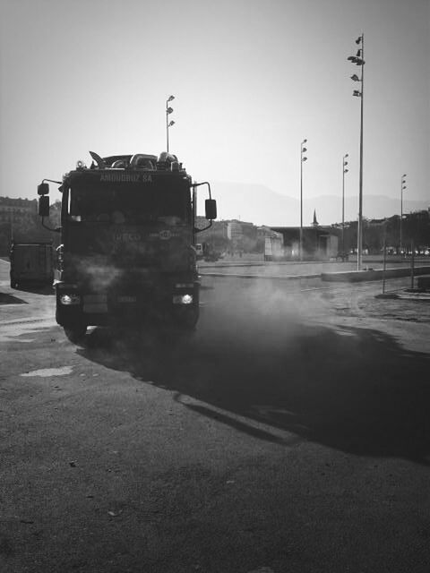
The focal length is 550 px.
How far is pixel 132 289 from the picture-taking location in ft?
31.3

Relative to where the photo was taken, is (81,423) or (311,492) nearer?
(311,492)

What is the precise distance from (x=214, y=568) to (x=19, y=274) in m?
26.6

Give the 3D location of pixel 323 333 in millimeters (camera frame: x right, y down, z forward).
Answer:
(2343, 1012, 11766)

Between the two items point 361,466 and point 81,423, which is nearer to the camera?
point 361,466

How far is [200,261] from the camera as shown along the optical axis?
238ft

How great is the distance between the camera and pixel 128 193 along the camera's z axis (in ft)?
33.1

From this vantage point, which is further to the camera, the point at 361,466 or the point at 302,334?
the point at 302,334

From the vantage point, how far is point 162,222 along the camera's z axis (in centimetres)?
1005

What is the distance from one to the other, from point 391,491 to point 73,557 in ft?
7.12

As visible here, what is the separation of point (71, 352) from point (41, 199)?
3.16 metres

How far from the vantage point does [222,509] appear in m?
3.52

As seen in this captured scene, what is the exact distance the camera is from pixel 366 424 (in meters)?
5.33

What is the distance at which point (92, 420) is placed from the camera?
5516 millimetres

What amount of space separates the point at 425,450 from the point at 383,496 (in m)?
1.08

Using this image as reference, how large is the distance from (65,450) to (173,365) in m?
3.75

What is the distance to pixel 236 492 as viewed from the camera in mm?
3789

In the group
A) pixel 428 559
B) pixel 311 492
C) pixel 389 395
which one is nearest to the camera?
pixel 428 559

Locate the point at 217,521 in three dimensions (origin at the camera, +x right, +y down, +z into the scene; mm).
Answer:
(14, 1448, 3365)

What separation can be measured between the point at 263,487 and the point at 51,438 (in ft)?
6.99

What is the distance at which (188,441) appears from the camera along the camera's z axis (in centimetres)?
489

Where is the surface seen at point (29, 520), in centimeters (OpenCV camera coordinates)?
(-115, 144, 337)

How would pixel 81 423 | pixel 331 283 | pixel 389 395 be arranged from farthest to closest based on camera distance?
pixel 331 283
pixel 389 395
pixel 81 423
